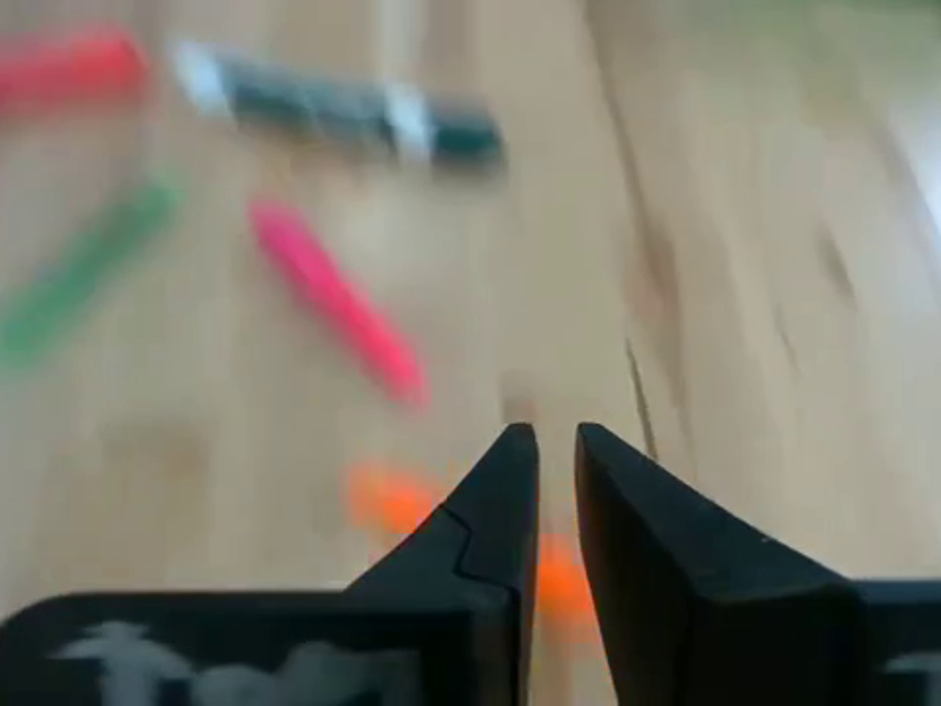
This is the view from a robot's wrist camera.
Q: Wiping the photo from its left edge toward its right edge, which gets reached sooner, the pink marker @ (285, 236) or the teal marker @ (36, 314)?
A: The teal marker
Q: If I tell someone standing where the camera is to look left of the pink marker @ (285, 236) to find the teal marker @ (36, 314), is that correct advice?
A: Yes
